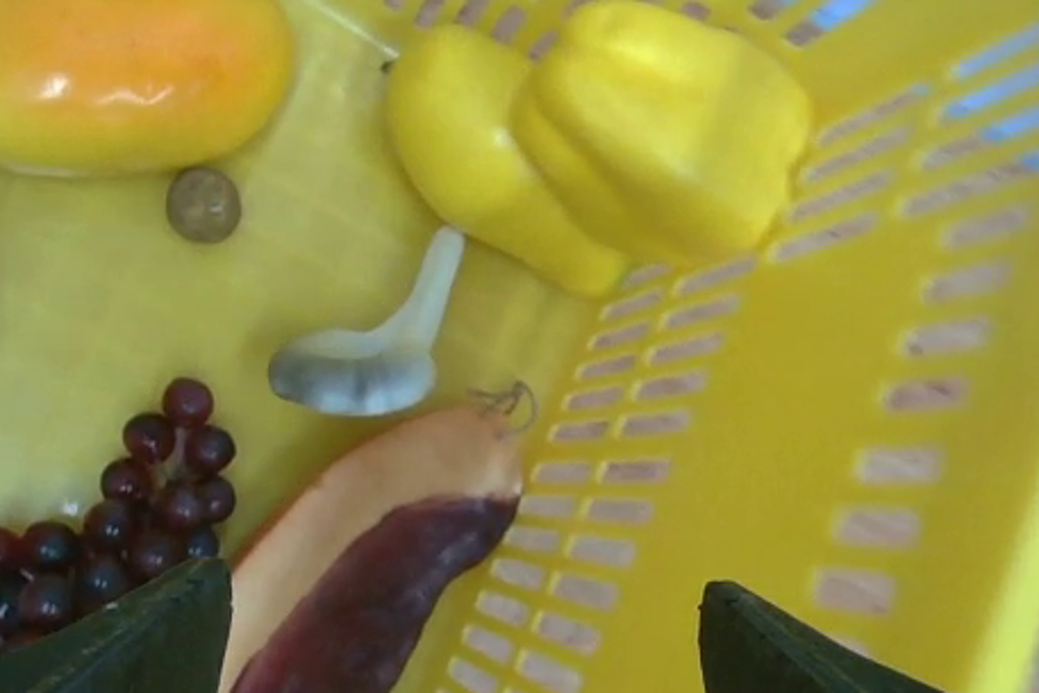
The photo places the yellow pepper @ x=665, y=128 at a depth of 10.8 inches.
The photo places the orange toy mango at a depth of 10.8 inches.
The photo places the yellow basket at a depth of 8.7 inches.
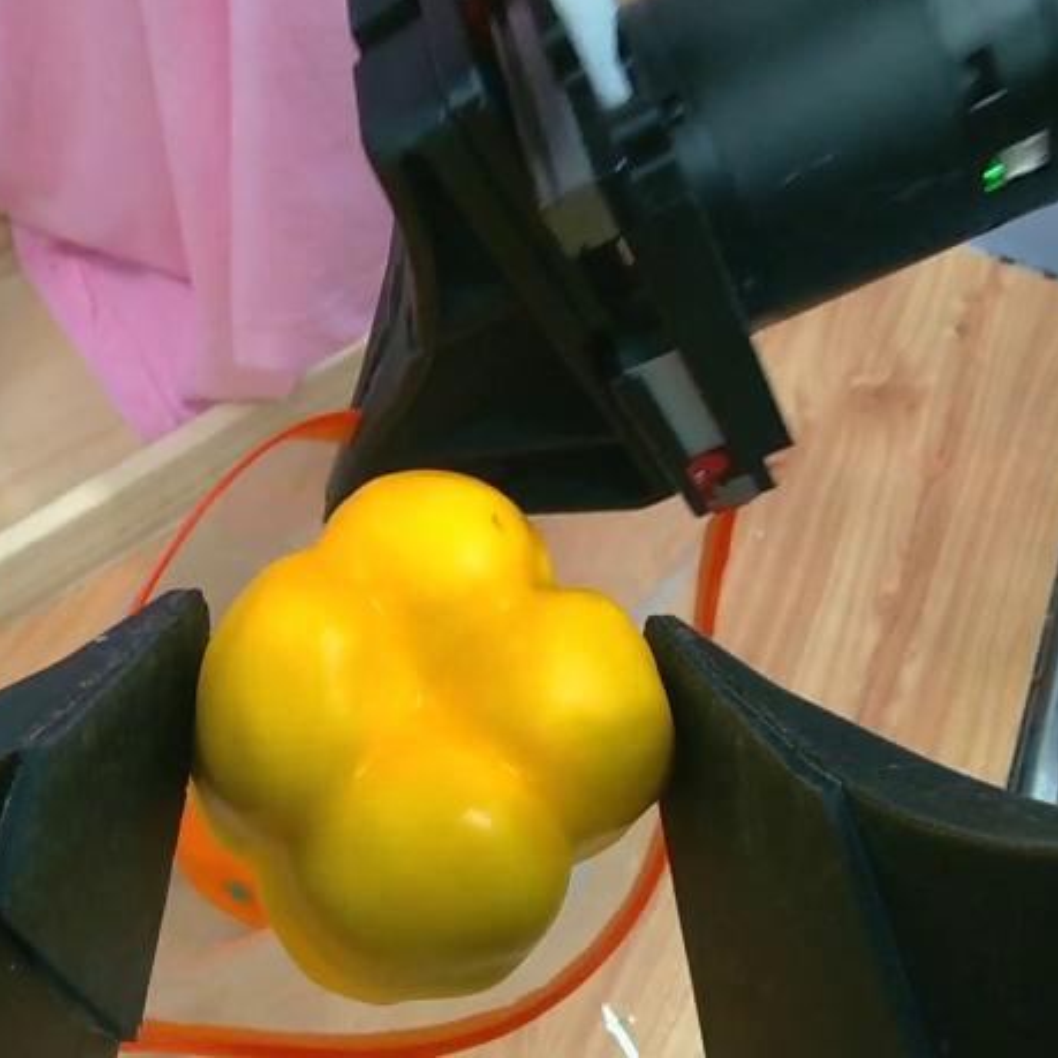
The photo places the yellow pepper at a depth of 4.5 inches.
